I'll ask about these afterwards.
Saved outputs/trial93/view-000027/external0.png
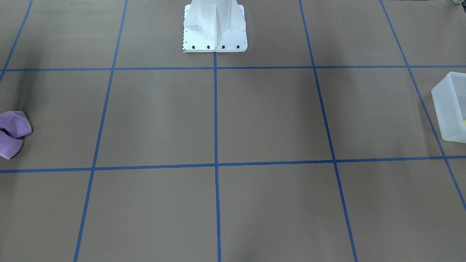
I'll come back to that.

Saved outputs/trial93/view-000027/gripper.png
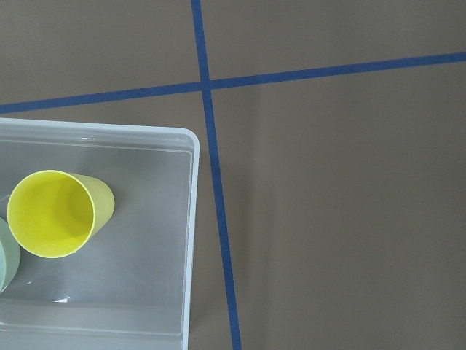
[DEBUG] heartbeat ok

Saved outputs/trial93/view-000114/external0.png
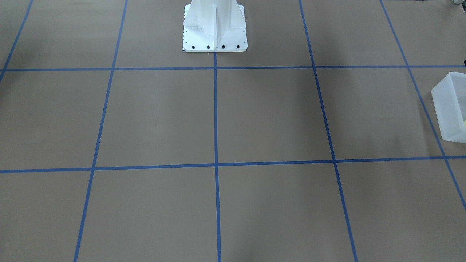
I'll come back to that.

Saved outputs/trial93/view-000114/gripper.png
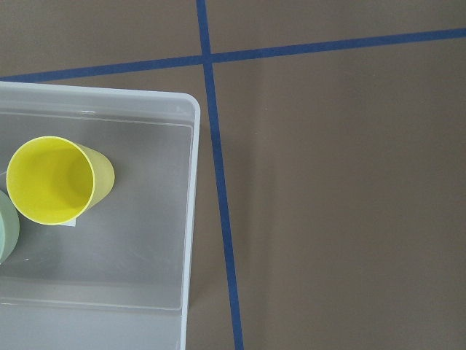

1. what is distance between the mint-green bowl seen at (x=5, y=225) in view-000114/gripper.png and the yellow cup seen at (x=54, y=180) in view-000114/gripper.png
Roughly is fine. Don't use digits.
seven centimetres
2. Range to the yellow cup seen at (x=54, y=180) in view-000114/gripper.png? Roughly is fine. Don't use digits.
thirty-five centimetres
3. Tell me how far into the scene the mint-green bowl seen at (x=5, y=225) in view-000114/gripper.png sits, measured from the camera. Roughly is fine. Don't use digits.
thirty-four centimetres
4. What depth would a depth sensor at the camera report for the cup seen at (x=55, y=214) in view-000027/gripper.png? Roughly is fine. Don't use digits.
thirty-five centimetres
